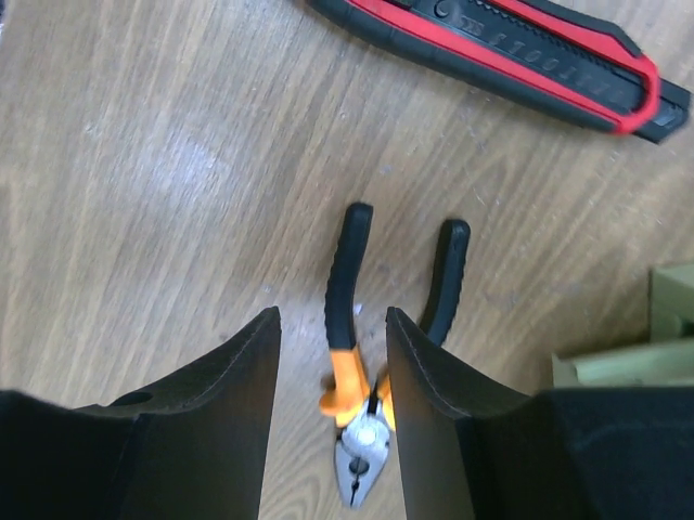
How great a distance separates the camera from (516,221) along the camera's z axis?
6.92 inches

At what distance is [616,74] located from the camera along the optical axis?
14.8 centimetres

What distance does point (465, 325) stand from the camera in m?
0.189

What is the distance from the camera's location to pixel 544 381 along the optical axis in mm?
199

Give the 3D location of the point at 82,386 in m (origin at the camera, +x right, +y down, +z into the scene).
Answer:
(-0.121, 0.056, 0.191)

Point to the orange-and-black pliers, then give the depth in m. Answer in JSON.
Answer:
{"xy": [349, 374], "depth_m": 0.178}

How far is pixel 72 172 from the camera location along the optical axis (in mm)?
164

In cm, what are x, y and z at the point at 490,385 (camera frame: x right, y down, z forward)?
(2.7, 2.3, 8.1)

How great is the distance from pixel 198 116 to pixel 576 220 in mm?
157

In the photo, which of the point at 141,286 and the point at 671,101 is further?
the point at 141,286

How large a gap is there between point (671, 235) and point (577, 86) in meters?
0.083

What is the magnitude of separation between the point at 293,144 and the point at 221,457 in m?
0.118

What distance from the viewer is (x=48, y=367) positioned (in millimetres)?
187

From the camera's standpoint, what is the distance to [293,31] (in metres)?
0.152

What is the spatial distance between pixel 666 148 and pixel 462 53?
0.097 meters

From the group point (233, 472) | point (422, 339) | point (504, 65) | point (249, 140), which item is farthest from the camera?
point (249, 140)

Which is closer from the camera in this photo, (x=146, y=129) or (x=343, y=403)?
(x=146, y=129)

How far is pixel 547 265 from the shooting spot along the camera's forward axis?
0.182 meters
